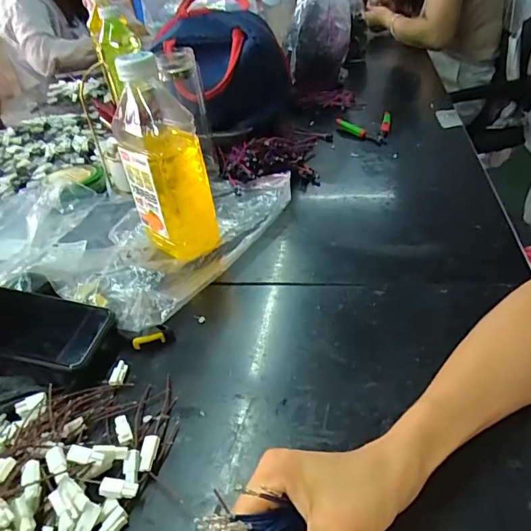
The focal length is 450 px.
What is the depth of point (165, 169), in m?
0.471
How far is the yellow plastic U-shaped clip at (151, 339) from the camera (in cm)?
43.8
